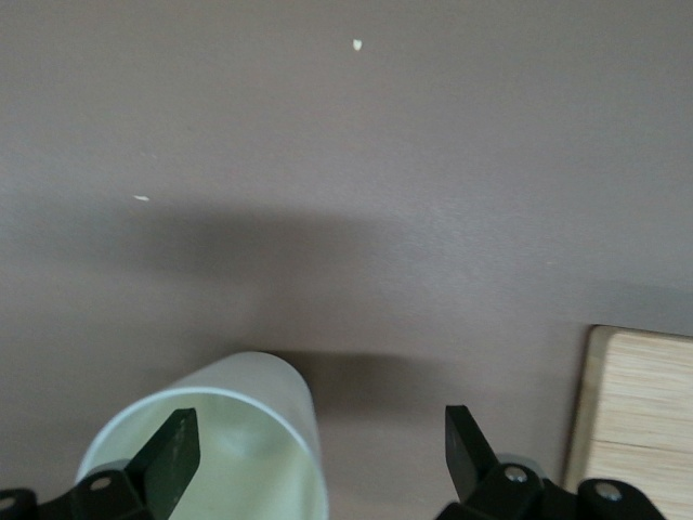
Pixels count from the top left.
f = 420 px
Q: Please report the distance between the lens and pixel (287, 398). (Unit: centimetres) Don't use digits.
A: sixteen centimetres
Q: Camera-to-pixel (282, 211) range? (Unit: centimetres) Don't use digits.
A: twenty centimetres
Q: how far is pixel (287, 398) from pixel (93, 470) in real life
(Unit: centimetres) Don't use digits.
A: six centimetres
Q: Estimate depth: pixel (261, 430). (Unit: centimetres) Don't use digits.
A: twenty-one centimetres
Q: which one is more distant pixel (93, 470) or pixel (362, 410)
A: pixel (362, 410)
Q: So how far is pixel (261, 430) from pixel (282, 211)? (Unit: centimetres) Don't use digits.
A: eleven centimetres
